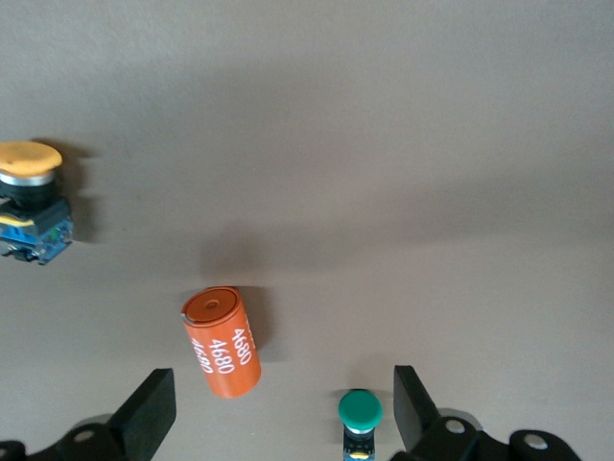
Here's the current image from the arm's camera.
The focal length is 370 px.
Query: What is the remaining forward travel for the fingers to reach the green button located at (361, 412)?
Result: Measured along the approach axis, the fingertips are short of the green button located at (361, 412) by 0.150 m.
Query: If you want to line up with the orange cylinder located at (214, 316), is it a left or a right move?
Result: The orange cylinder located at (214, 316) is positioned to the gripper's left.
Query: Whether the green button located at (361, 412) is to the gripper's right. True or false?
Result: true
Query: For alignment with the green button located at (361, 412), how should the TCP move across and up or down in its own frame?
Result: The alignment correction needed for the green button located at (361, 412) in the tool frame is 0.055 m to the right and 0.107 m down.
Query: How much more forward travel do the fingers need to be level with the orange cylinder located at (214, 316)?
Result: The forward distance from the fingertips along the tool axis to the orange cylinder located at (214, 316) is 0.105 m.
